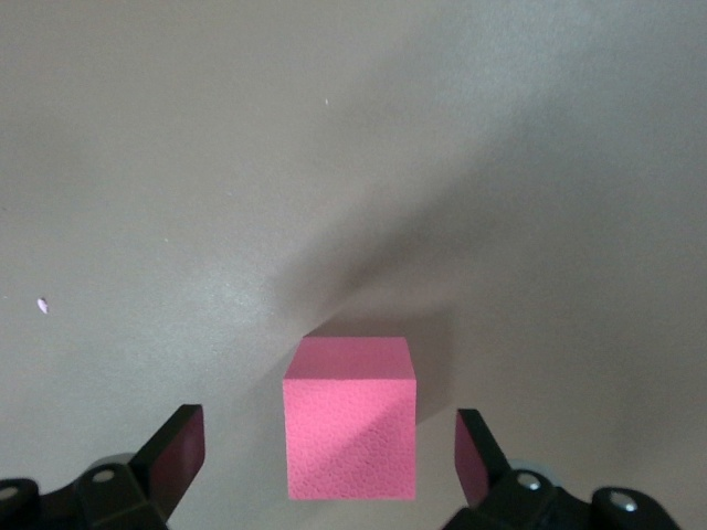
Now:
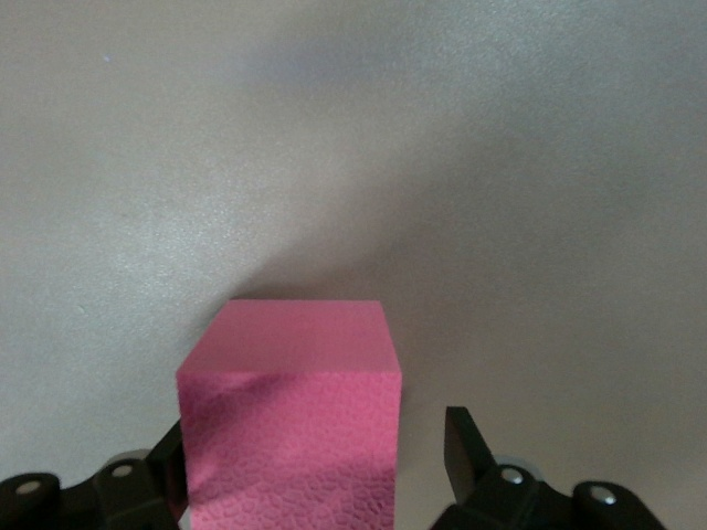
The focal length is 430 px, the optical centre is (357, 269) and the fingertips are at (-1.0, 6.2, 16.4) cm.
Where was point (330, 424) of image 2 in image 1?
[372, 412]
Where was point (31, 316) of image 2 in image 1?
[186, 354]
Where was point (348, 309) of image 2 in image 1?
[383, 342]
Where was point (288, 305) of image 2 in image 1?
[345, 339]
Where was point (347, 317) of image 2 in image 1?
[382, 347]
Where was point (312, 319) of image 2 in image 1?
[359, 348]
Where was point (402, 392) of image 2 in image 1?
[419, 392]
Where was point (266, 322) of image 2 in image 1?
[334, 350]
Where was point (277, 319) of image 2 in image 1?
[340, 348]
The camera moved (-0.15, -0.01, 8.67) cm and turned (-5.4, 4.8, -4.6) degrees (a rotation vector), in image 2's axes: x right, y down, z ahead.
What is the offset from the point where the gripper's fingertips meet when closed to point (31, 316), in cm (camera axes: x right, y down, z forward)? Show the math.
Same point in image 1: (186, 354)
Lens distortion: small
With the camera's turn undone = (186, 354) rotated by (5.4, -4.8, 4.6) degrees = (140, 299)
Parallax in x = 140 - 31 = 109 px
Pixels from centre = 140 - 357 = -217 px
Depth = (focal length * move right - pixels from centre * move ahead) / parallax = (430 * (-0.15) - (-217) * 8.67) / 109 = (-64.5 - (-1881.39)) / 109 = 1816.89 / 109 = 16.7 cm
Right of the camera = (x - centre x) * depth / focal length = (31 - 357) * 16.7 / 430 = -12.7 cm
Down from the camera = (y - centre y) * depth / focal length = (316 - 269) * 16.7 / 430 = 1.8 cm
From the fingertips = (right, down, depth) - fingertips = (-12.7, 1.8, 16.7) - (-1.0, 6.2, 16.4) = (-11.7, -4.4, 0.3) cm
Between the fingers? no
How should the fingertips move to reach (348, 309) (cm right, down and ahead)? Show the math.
Same point in image 1: (383, 342)
Lens distortion: small
With the camera's turn undone = (383, 342) rotated by (5.4, -4.8, 4.6) degrees = (343, 301)
Parallax in y = 301 - 309 = -8 px, too small to triangulate
Estimated depth ~ 16.0 cm
Right of the camera = (x - centre x) * depth / focal length = (348 - 357) * 16.0 / 430 = -0.3 cm
Down from the camera = (y - centre y) * depth / focal length = (309 - 269) * 16.0 / 430 = 1.5 cm
From the fingertips = (right, down, depth) - fingertips = (-0.3, 1.5, 16.0) - (-1.0, 6.2, 16.4) = (0.7, -4.7, -0.4) cm
Between the fingers? no
